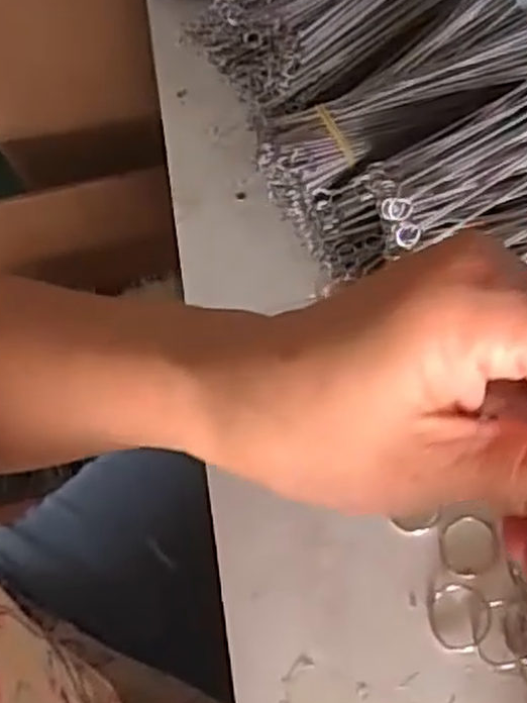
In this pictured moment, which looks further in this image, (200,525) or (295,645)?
(200,525)

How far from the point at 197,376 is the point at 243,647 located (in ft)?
0.560

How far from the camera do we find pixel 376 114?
0.375 meters

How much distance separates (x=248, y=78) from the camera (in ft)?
1.367

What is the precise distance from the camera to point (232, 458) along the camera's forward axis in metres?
0.200

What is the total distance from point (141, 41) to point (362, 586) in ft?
1.830

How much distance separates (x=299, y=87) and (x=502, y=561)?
0.248 meters

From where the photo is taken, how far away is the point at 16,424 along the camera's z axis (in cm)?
26.4

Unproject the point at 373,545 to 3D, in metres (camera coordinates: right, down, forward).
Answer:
(0.047, 0.081, 0.337)

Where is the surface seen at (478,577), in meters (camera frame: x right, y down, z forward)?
(0.088, 0.091, 0.322)

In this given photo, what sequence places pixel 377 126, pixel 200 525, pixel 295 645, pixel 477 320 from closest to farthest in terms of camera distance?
pixel 477 320, pixel 295 645, pixel 377 126, pixel 200 525

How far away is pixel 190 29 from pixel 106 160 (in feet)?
1.507

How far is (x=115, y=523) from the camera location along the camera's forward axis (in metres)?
0.471

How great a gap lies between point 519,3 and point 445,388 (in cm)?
26.2

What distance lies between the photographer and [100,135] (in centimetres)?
86.2

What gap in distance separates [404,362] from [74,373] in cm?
10.7

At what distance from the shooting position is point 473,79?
35.6 cm

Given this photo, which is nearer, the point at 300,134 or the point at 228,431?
the point at 228,431

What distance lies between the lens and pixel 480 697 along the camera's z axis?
30.4 cm

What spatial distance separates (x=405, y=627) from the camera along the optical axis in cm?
32.1

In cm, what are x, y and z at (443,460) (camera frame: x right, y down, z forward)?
(4.0, 2.4, 17.4)

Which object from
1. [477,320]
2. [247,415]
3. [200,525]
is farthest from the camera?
[200,525]

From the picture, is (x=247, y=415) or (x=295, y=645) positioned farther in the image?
(x=295, y=645)
